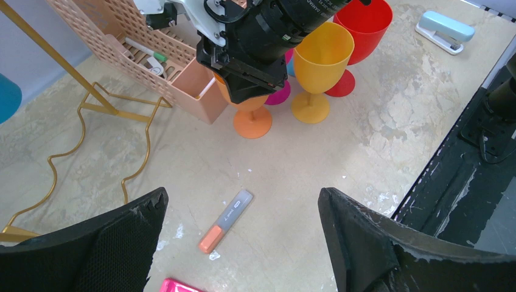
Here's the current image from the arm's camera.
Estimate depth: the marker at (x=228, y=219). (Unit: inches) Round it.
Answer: roughly 17 in
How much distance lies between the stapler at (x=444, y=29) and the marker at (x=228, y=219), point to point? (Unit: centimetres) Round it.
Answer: roughly 56 cm
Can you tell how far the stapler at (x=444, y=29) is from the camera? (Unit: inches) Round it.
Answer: roughly 21 in
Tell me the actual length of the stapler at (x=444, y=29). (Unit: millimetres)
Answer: roughly 100 mm
